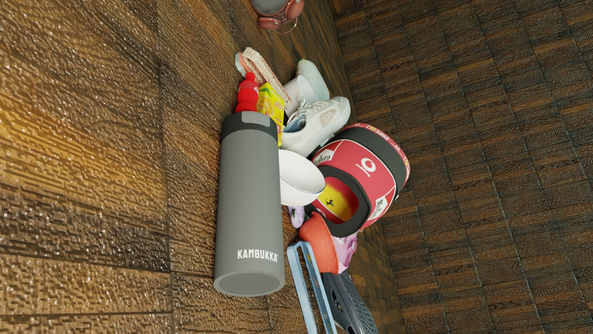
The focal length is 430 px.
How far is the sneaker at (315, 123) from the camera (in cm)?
92.7
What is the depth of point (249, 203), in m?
0.516
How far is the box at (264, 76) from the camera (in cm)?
84.5
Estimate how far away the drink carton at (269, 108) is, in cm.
77.9
